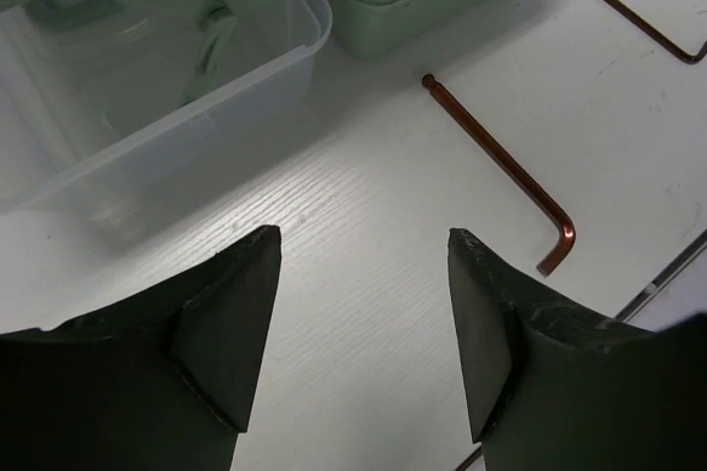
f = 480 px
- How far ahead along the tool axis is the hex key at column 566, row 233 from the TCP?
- Looks like 123 mm.
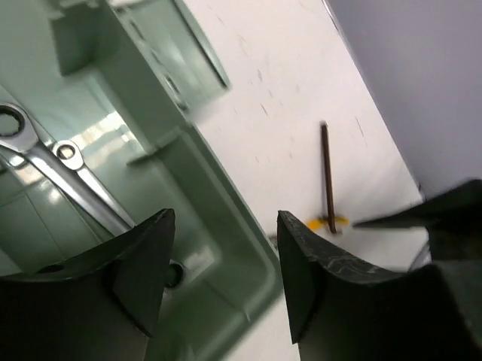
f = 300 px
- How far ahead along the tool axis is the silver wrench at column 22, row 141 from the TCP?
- Looks like 106 mm.
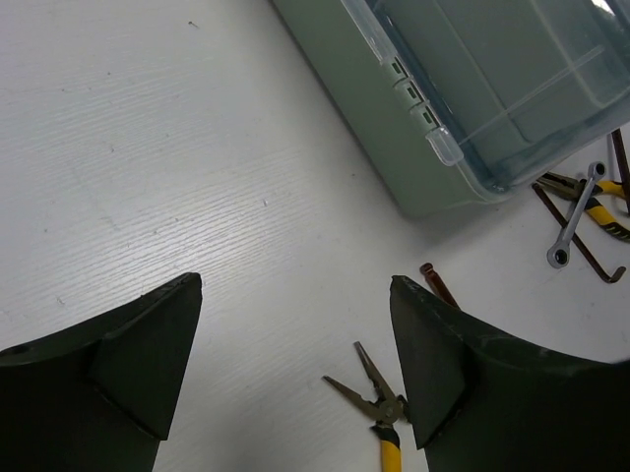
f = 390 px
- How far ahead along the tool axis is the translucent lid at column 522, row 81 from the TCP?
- Looks like 122 mm.
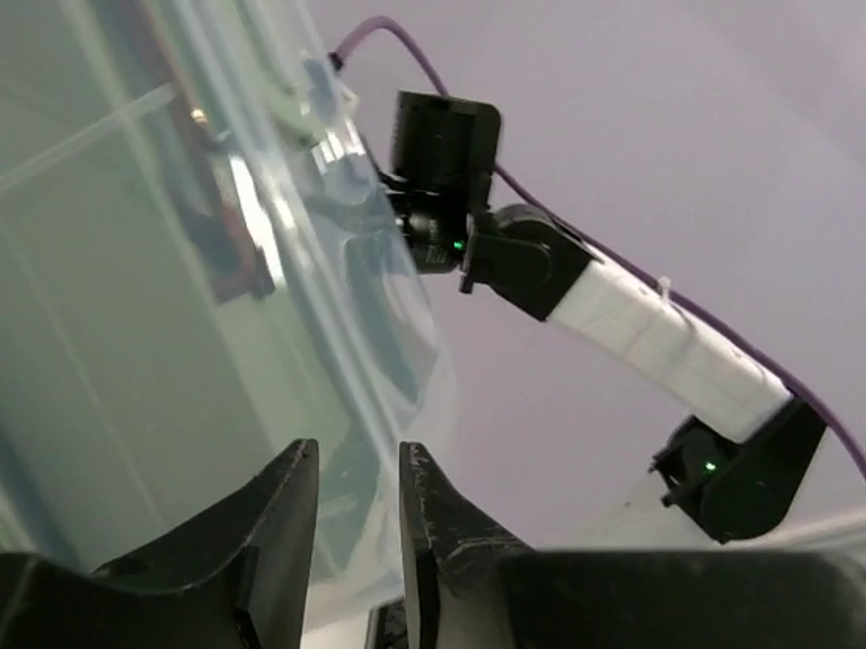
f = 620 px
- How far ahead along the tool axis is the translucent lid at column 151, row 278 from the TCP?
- Looks like 59 mm.
